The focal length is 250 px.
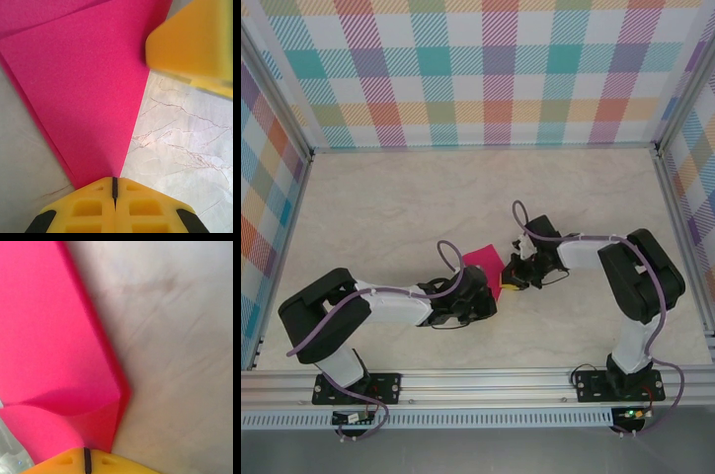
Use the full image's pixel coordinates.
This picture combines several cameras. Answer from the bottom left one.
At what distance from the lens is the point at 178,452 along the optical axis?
2.54 inches

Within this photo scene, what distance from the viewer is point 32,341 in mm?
80

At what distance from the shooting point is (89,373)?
0.224 feet

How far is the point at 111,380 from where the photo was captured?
64 mm

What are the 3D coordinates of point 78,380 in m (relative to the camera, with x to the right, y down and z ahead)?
(-0.011, 0.007, 0.073)

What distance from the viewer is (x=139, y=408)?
0.066 m

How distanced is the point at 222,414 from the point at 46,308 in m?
0.051

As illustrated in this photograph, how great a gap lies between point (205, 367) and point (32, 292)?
0.163 feet

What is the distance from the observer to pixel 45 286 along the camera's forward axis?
65mm

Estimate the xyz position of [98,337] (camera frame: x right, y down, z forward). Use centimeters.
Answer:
(-0.4, -0.5, 6.1)

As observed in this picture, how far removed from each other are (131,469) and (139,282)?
52mm

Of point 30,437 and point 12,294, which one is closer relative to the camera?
point 12,294

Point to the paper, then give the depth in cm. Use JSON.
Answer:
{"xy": [13, 318], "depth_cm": 8.2}

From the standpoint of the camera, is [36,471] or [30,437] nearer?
[36,471]

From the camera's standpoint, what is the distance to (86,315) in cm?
6.0

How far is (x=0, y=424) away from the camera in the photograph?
15.5 cm

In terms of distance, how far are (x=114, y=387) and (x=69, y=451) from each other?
0.114 feet

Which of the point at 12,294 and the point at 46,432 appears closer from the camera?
the point at 12,294
